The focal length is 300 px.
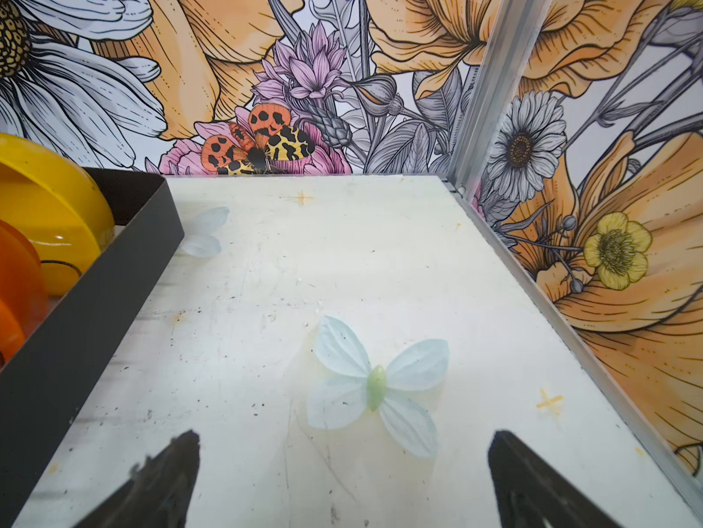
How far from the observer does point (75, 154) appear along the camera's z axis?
1.219ft

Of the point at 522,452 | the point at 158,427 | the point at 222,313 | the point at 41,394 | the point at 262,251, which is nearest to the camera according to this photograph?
the point at 522,452

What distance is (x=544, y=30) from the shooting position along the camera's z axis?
0.35 metres

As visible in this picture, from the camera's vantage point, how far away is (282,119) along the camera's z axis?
1.299ft

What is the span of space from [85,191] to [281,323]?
0.504 ft

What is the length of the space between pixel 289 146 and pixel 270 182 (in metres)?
0.07

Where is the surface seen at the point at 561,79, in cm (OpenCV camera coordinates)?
(22.3, -18.2, 32.9)

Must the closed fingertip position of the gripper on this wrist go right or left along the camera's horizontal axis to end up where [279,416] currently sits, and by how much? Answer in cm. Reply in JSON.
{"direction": "left", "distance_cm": 4.2}

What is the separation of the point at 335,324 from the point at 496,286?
16.2 cm

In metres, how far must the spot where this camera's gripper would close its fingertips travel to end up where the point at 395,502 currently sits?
0.10

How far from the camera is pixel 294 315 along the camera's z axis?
239 mm

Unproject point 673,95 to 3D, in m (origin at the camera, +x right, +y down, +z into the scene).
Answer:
(0.246, -0.120, 0.239)

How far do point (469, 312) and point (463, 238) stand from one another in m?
0.10

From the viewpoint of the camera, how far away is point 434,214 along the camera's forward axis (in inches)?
14.42

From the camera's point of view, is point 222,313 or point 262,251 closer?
point 222,313

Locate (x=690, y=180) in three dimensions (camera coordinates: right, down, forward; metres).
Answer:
(0.251, -0.058, 0.228)

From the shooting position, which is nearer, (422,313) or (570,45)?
(422,313)

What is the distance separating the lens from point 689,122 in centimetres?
22.9

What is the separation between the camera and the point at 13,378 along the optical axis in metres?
0.12

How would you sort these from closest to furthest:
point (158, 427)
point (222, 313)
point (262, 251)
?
point (158, 427) → point (222, 313) → point (262, 251)

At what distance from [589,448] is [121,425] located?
0.29 meters

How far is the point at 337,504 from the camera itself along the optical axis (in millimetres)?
153

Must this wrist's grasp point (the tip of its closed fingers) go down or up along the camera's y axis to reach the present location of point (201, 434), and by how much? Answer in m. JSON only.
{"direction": "down", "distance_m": 0.040}

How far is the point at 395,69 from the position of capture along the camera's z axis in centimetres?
38.7

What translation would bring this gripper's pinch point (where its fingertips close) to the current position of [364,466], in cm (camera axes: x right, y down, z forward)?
(1.1, 5.5, 7.6)

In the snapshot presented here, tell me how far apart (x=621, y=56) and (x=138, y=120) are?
1.656 feet

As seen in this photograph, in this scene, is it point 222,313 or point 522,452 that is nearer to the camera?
point 522,452
